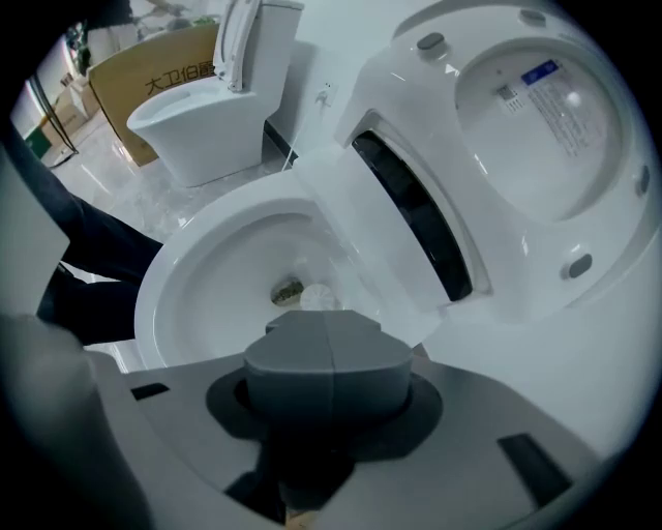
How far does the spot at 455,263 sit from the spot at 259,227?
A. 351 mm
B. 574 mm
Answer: A. 351 mm
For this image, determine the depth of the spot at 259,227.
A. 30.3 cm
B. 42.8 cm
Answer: A. 30.3 cm
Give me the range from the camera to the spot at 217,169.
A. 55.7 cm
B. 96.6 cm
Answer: A. 55.7 cm
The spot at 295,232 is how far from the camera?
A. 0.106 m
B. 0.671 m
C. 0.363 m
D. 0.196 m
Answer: C. 0.363 m
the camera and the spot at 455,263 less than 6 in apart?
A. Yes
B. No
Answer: B. No
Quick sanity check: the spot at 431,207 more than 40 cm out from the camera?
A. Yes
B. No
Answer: B. No
